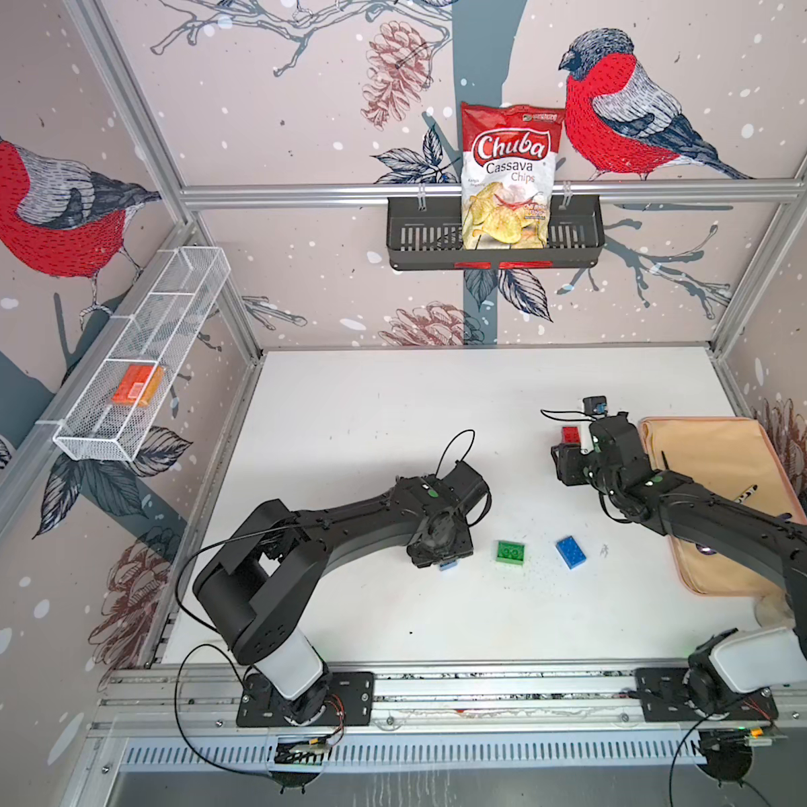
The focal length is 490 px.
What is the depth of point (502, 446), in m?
1.065
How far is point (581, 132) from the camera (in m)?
0.902
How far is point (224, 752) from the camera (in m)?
0.709
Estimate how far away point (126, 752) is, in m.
0.712
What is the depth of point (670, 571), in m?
0.880
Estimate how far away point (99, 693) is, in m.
0.754
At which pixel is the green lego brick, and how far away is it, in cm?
(510, 553), 89.4 cm
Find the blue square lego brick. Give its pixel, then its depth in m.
(571, 553), 0.877 m
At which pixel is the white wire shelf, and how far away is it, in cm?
(107, 413), 71.6 cm
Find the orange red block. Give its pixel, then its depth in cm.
(137, 385), 72.3 cm
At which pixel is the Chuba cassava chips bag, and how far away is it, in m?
(509, 152), 0.864 m
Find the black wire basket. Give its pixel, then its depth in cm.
(424, 233), 96.3 cm
